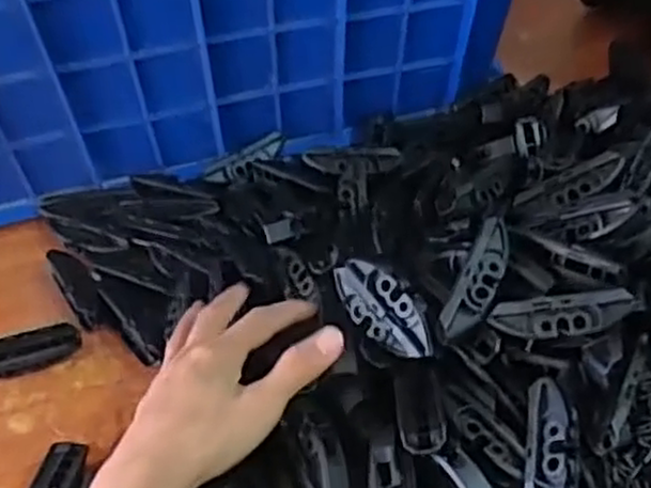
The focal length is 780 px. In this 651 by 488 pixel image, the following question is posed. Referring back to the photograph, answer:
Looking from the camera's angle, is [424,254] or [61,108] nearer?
[424,254]

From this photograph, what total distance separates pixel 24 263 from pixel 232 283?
0.185 meters

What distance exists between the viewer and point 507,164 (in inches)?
19.83

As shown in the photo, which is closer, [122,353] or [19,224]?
[122,353]

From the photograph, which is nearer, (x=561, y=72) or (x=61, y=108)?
(x=61, y=108)

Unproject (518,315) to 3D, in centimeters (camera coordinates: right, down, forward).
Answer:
(9.6, 3.6, 38.1)

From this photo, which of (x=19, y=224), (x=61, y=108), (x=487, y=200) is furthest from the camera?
(x=19, y=224)

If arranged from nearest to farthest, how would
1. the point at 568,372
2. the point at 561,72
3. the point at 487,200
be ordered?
the point at 568,372, the point at 487,200, the point at 561,72

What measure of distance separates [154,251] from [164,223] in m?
0.029

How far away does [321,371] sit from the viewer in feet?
1.292

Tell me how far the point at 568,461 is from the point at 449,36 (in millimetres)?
348

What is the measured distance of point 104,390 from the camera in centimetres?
49.3

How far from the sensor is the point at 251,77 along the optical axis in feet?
1.892

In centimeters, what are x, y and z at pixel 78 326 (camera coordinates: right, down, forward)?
(-16.1, 5.5, 52.5)

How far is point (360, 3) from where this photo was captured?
0.541m

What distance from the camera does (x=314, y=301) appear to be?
0.466 meters

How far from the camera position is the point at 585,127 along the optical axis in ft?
1.809

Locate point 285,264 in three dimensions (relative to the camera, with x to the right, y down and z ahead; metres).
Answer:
(-0.024, 0.013, 0.490)

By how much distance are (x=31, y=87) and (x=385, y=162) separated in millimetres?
240

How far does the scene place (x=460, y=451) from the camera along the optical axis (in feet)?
1.206

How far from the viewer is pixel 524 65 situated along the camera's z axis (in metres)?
0.743

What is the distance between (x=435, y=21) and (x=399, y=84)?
0.201 ft

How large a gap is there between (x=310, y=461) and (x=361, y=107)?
34.3cm
